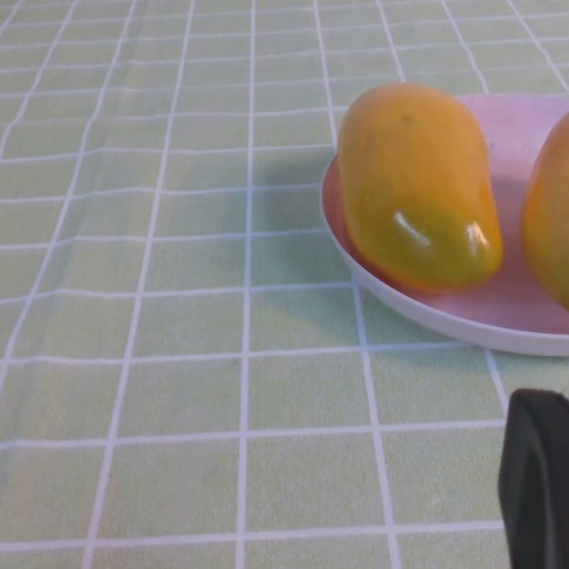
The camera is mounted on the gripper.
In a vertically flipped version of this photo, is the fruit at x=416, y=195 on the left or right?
right

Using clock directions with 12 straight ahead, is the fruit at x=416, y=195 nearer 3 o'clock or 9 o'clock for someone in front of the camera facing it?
9 o'clock

